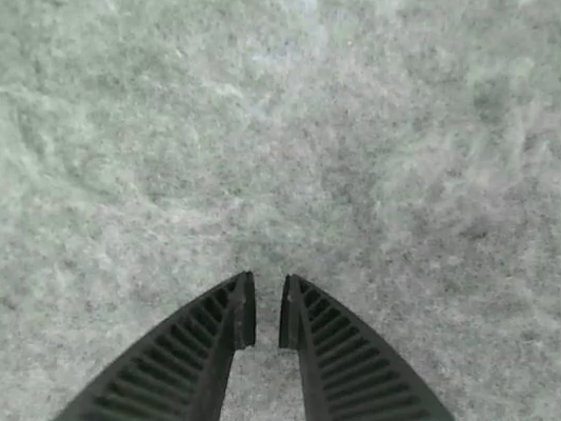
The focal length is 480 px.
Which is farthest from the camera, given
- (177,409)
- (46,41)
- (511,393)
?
(511,393)

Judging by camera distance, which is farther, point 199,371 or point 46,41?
point 46,41

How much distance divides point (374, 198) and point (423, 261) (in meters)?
0.023

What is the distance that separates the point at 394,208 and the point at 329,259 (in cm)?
2.3

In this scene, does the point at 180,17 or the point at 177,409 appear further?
the point at 180,17

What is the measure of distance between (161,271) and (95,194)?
0.027 metres

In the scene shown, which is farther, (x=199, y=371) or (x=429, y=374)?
(x=429, y=374)

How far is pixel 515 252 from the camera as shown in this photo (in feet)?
0.458

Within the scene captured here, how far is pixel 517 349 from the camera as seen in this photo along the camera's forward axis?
14.2 centimetres

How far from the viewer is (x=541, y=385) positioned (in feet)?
0.470

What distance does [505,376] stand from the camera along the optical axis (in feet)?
0.465

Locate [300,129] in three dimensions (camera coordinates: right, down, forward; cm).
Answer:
(0.5, -2.2, 13.1)

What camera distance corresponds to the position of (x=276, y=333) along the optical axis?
133 millimetres

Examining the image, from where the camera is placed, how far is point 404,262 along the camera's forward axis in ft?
0.445

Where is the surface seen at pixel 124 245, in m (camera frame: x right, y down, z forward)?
(-0.041, 0.009, 0.127)

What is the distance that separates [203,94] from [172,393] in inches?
2.98

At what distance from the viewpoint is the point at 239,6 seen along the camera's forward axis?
4.98 inches

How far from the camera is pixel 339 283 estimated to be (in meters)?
0.134

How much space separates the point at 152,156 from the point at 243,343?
0.177 ft

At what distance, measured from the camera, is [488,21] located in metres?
0.134

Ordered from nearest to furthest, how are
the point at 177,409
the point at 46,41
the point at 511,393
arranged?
the point at 177,409, the point at 46,41, the point at 511,393

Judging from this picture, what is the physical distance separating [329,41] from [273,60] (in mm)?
16

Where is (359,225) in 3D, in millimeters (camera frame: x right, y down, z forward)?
(22, 4, 133)
